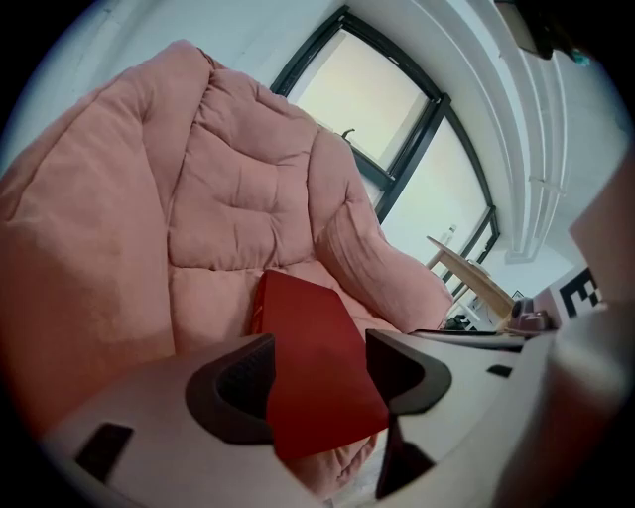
Which lies at a shorter distance from the camera: the point at [218, 134] or the point at [265, 185]? Answer: Between the point at [218, 134] and the point at [265, 185], the lens is nearest to the point at [218, 134].
Is the point at [270, 303] out past 7.7 centimetres from the camera? (yes/no) Answer: yes
Which sits further from the lens, the point at [247, 141] or the point at [417, 227]? Answer: When the point at [417, 227] and the point at [247, 141] are compared by camera distance, the farther is the point at [417, 227].
Is the point at [301, 317] set back farther from the camera than the point at [235, 309]? (yes/no) Answer: no
I'd like to know the distance between the point at [218, 134] and the point at [417, 227]. Answer: The point at [218, 134] and the point at [417, 227] sit about 138.7 centimetres from each other.
